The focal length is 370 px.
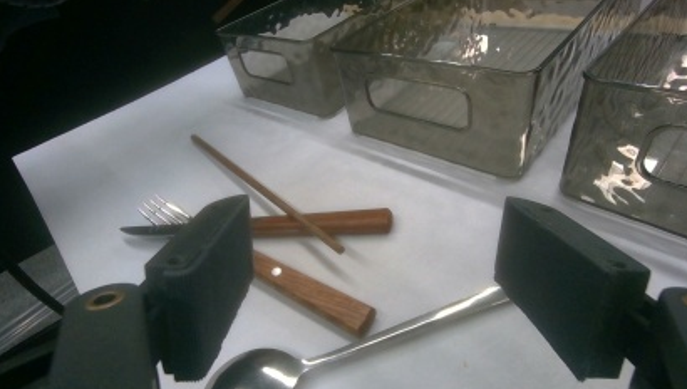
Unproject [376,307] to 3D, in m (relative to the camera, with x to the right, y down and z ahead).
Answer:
(0.017, 0.060, 0.194)

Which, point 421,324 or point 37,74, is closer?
point 421,324

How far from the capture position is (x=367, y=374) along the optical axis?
16.9cm

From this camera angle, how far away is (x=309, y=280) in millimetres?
202

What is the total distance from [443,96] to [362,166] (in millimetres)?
108

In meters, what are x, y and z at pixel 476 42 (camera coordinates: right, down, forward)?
(0.150, -0.171, 0.410)

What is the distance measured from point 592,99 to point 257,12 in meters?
0.371

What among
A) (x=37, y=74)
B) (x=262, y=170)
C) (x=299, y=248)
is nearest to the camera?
(x=299, y=248)

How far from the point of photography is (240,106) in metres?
0.414

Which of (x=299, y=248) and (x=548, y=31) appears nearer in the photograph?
(x=299, y=248)

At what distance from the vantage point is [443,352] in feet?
0.556

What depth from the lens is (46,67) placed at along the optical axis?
703 mm

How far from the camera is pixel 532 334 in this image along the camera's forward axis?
167 millimetres

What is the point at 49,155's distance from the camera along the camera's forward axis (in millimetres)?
421

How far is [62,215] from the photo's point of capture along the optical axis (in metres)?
0.324

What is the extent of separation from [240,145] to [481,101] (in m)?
0.227

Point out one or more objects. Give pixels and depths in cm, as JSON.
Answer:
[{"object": "wooden-handled knife", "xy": [317, 220], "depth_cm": 23.7}, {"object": "fork", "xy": [322, 300], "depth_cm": 19.1}, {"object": "white table", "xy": [94, 180], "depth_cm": 35.7}, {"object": "spoon", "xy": [356, 344], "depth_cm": 18.0}]

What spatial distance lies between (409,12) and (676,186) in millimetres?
256
